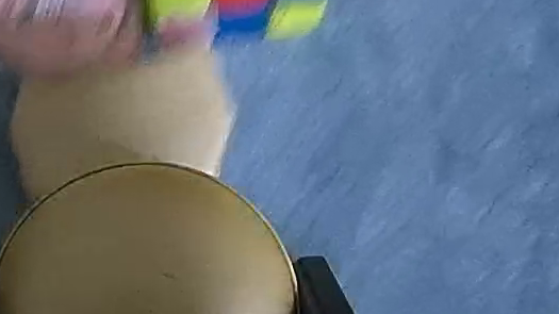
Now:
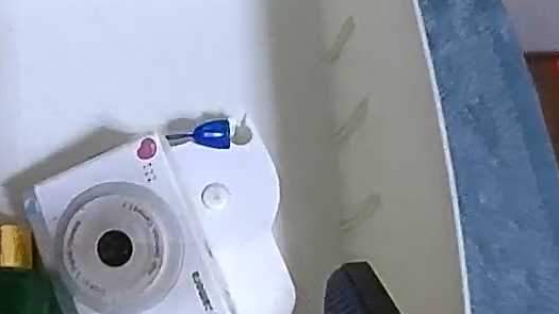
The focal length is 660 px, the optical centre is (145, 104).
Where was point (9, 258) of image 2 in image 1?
out of view
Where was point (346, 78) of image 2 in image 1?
out of view
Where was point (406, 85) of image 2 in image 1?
out of view
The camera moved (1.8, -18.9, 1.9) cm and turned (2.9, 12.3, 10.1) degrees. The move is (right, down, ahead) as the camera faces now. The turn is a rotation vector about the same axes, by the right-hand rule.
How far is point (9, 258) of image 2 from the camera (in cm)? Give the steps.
Same point in image 1: out of view, so can't triangulate
Estimated depth ≈ 21.8 cm
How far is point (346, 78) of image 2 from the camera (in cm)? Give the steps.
Same point in image 1: out of view, so can't triangulate
Estimated depth ≈ 25.8 cm
